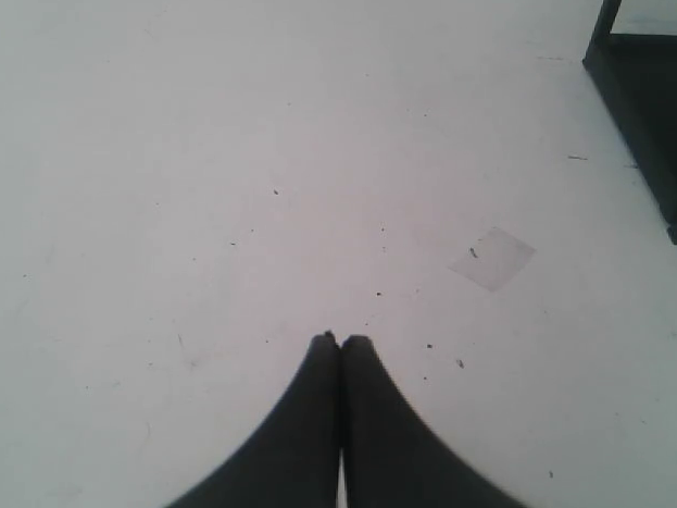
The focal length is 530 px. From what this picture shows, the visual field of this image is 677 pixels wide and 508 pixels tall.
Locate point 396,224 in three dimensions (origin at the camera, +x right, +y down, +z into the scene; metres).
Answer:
(0.038, -0.020, 0.355)

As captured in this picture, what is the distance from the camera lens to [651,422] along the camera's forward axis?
0.841ft

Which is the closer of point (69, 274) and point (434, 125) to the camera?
point (69, 274)

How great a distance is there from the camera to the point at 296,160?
0.40 metres

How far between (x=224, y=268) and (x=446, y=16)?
38.6 centimetres

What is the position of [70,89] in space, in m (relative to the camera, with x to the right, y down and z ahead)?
(-0.235, -0.144, 0.466)

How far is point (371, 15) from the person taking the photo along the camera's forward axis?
55.5 cm

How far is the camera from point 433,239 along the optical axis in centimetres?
34.5

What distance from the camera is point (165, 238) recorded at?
1.138 ft

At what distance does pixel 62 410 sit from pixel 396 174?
0.836 feet

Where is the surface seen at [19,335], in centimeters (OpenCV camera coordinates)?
(-17.3, 4.4, 29.4)

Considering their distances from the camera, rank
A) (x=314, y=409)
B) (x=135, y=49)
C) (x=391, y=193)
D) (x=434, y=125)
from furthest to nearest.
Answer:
(x=135, y=49)
(x=434, y=125)
(x=391, y=193)
(x=314, y=409)

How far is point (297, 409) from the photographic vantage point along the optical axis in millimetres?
86

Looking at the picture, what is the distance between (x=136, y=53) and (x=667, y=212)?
1.523ft

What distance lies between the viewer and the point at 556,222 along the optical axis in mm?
355

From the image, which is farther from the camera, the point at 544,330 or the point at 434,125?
the point at 434,125

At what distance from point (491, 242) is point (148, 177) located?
246 mm

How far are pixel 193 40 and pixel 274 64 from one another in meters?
0.09

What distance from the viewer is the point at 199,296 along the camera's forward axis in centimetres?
31.2

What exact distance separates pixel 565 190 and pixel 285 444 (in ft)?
1.15

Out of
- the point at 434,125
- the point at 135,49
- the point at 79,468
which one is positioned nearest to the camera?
the point at 79,468

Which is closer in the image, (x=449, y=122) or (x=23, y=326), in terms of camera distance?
(x=23, y=326)

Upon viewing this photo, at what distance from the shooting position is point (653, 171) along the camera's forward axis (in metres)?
0.38
